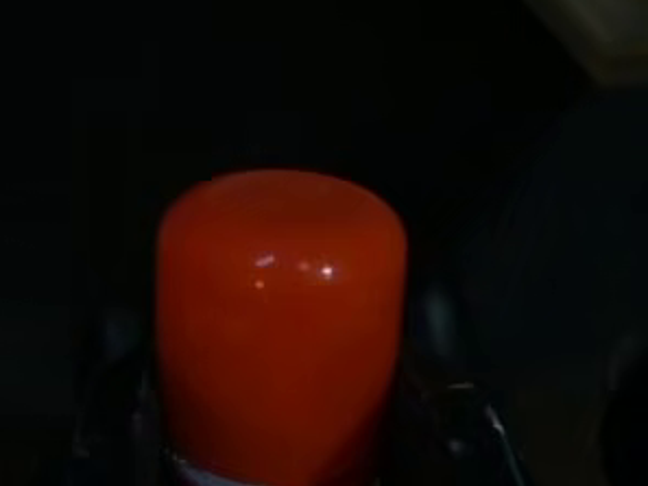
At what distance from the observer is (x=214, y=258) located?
0.268 ft

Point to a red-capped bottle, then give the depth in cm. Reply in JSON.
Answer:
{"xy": [278, 351], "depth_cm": 8.3}

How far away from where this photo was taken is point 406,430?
8.9 cm

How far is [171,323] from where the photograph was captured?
87mm

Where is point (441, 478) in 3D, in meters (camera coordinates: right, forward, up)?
(0.010, 0.080, -0.021)

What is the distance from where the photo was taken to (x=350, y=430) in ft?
0.292

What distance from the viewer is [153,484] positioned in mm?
80

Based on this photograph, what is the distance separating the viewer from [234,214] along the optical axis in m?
0.086

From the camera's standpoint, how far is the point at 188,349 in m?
0.085

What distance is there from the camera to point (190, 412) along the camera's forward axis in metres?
0.088

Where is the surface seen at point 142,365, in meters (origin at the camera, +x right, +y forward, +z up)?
(-0.019, 0.089, -0.013)
